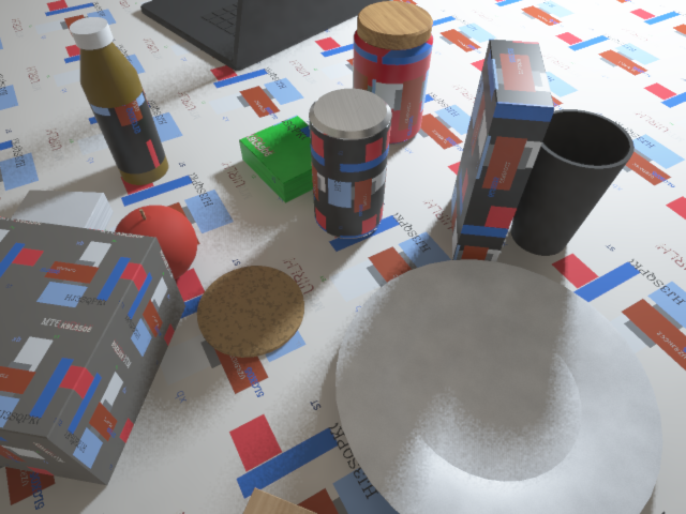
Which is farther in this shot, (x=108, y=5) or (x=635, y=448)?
(x=108, y=5)

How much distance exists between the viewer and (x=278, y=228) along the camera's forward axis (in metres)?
0.479

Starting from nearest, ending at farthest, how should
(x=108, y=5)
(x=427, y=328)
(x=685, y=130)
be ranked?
1. (x=427, y=328)
2. (x=685, y=130)
3. (x=108, y=5)

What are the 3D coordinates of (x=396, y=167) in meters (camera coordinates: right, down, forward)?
(0.057, -0.096, 0.536)

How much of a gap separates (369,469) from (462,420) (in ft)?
0.257

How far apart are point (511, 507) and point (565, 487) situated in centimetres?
3.9

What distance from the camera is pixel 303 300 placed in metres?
0.421

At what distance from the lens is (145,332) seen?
0.355m

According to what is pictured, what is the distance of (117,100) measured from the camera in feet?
1.451

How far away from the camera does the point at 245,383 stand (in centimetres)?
37.7

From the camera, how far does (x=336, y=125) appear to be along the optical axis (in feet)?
1.249

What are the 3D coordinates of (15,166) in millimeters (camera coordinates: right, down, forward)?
(-350, -97, 535)

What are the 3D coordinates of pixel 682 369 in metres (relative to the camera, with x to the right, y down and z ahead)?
(0.262, 0.087, 0.386)

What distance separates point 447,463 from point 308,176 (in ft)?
0.951

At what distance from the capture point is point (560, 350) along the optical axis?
39.1cm

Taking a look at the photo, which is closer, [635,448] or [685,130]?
[635,448]

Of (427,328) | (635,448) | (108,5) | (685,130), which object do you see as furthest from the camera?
(108,5)

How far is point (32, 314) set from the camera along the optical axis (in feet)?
1.022

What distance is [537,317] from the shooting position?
40.6 centimetres

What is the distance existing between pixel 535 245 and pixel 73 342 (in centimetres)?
37.2

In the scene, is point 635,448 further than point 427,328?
No

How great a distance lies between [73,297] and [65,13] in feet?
2.103

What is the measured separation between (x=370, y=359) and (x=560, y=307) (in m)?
0.163
